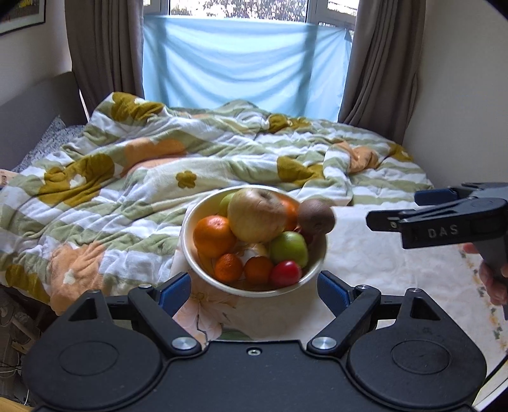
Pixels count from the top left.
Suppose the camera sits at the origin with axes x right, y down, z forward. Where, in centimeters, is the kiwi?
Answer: [7.9, -0.3, 29.1]
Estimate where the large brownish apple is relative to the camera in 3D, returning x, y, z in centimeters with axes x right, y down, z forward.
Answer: [0.3, -0.8, 24.9]
